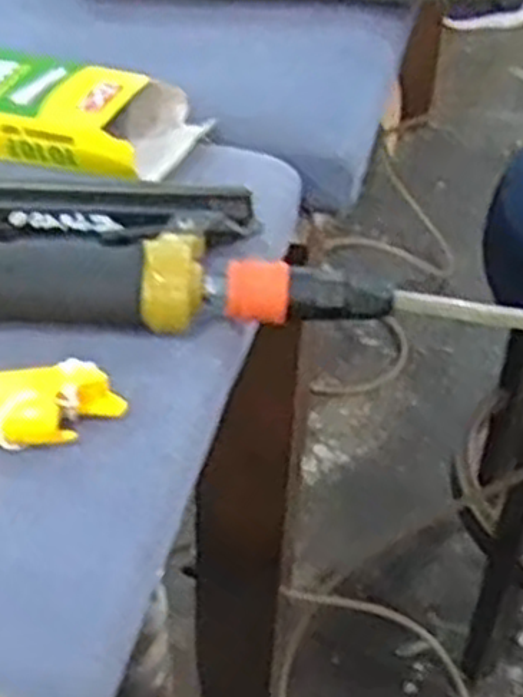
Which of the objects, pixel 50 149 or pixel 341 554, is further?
pixel 341 554

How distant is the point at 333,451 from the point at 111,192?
3.599ft

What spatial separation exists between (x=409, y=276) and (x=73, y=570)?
5.433 ft

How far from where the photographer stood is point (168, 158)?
0.608 m

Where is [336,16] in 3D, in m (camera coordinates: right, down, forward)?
(0.053, -0.244, 0.756)

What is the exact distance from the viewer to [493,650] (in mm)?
1252

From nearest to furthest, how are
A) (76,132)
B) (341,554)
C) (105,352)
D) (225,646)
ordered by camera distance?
1. (105,352)
2. (76,132)
3. (225,646)
4. (341,554)

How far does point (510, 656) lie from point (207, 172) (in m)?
0.875

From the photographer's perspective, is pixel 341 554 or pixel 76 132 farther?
pixel 341 554

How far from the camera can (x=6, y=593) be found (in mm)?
338

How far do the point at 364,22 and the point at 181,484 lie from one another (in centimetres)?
48.0

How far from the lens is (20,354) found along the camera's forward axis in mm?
448

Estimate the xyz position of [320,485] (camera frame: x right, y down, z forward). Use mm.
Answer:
(87, 207, 1499)

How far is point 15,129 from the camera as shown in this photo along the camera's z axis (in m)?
0.568

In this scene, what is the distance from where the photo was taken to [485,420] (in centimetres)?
137.4

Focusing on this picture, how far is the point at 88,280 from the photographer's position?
1.479ft

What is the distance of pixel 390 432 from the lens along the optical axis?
1629 millimetres

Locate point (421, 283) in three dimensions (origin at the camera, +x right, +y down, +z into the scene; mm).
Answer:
(309, -125, 1973)

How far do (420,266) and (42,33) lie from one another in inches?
49.80

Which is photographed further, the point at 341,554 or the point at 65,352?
the point at 341,554

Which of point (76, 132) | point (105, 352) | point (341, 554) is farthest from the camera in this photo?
point (341, 554)

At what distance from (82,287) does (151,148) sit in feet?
0.603

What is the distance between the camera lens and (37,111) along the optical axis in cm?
56.5
